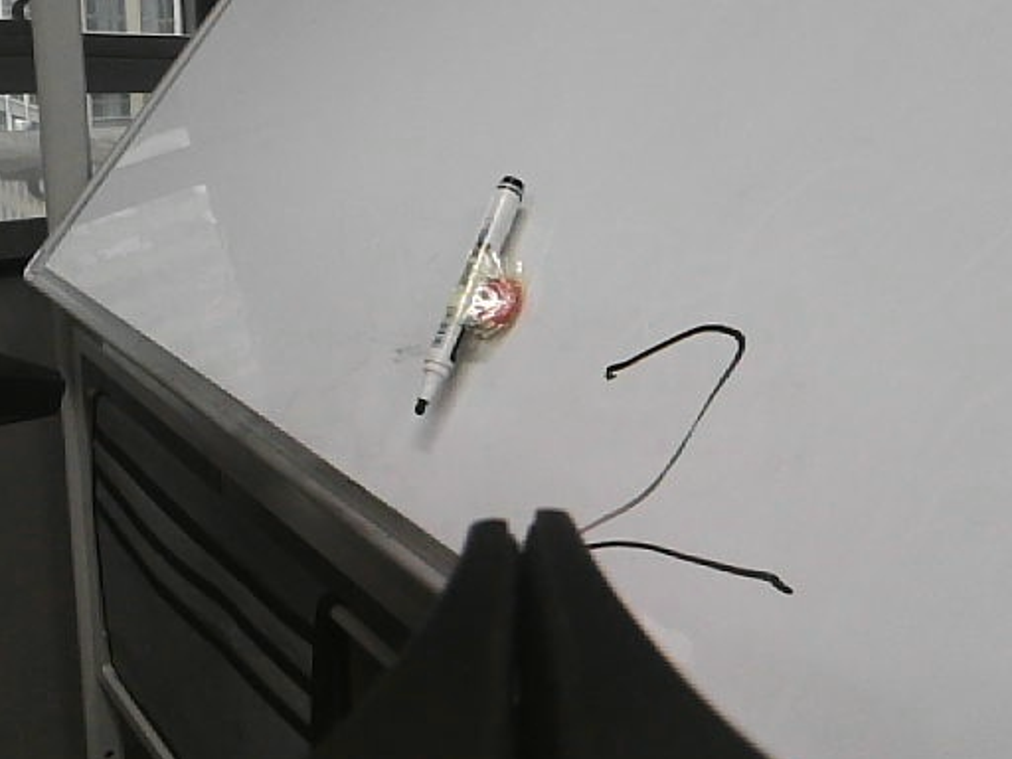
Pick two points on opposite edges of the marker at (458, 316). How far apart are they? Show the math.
Actual size ≈ 13.5 cm
Edge pixels: (418, 414), (515, 178)
Size in the image = √((515 - 418)² + (414 - 178)²) = 255 px
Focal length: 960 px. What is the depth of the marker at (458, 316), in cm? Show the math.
Depth = focal length · actual size / size in the image = 960 · 13.5 / 255 = 50.8 cm
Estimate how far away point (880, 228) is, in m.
0.40
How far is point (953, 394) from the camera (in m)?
0.35
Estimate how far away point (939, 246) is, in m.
0.38
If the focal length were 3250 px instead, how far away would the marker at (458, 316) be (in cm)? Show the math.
Depth = focal length · actual size / size in the image = 3250 · 13.5 / 255 = 172.1 cm
